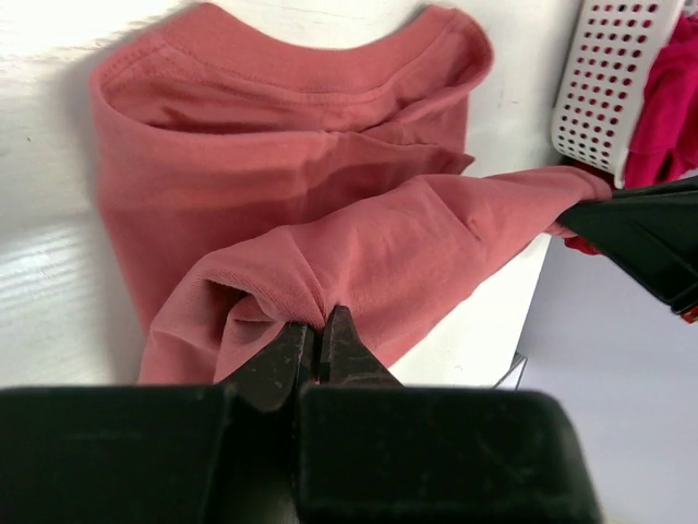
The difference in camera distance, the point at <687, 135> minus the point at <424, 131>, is 111 mm.
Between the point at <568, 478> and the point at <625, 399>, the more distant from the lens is the point at <625, 399>.
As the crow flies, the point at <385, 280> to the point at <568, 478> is 141 mm.
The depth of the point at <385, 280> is 171 mm.
